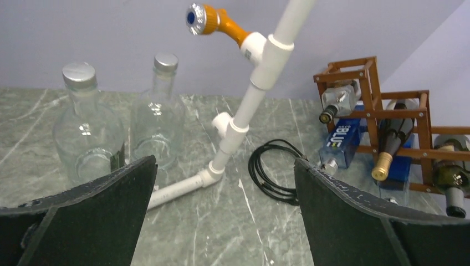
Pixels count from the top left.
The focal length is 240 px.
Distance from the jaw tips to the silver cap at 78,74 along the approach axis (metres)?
approximately 0.140 metres

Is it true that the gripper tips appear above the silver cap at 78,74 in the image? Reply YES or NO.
NO

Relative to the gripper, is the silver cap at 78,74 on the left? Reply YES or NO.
YES

